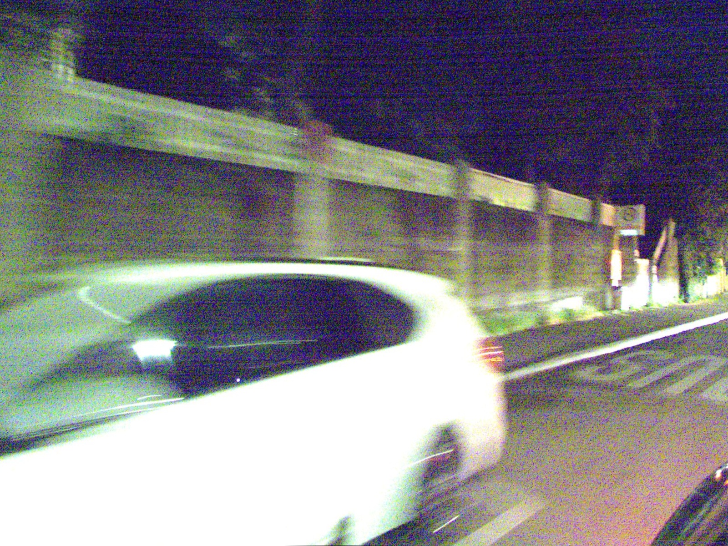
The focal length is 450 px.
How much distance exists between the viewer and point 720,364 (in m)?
7.73

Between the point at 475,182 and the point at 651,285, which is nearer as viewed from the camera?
the point at 475,182

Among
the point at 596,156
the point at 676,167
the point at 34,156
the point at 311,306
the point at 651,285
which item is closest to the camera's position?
the point at 311,306

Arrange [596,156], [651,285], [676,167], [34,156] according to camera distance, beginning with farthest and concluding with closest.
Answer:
[676,167] → [651,285] → [596,156] → [34,156]

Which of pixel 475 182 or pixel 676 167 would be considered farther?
pixel 676 167

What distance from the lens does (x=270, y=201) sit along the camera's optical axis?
6242 millimetres

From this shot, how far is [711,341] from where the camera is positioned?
10.4 metres

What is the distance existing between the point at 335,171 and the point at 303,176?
2.33 ft

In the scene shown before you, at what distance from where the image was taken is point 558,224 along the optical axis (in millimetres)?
12326

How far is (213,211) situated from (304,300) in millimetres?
3083

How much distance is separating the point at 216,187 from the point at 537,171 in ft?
46.0

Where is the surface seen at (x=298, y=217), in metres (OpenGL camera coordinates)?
(-0.97, 0.78, -6.59)

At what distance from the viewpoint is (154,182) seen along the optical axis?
17.1 ft

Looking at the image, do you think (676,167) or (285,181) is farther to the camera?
(676,167)

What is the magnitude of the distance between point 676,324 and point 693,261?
470 inches

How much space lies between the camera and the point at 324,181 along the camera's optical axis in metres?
6.92

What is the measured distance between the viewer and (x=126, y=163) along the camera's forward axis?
500 centimetres

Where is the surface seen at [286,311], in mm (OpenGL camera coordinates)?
(-576, -277, -3315)

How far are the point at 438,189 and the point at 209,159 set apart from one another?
4.63 meters

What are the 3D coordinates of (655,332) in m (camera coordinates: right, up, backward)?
(7.06, -1.38, -11.33)

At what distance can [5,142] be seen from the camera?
14.0ft

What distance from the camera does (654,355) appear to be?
863 centimetres

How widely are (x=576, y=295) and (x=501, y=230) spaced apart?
4.20 meters
